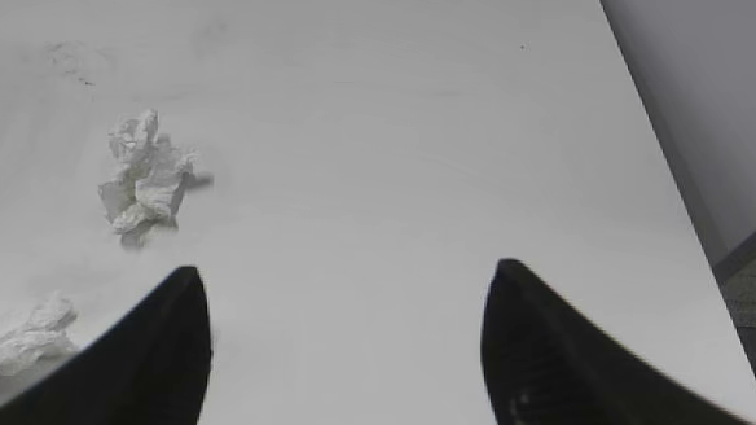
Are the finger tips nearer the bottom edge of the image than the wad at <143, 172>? yes
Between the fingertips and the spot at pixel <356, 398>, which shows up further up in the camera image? the fingertips
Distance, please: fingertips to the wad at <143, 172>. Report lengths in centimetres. approx. 28.0 cm
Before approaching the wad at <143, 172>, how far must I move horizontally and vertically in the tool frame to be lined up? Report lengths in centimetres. left: 11.7 cm, down: 7.5 cm
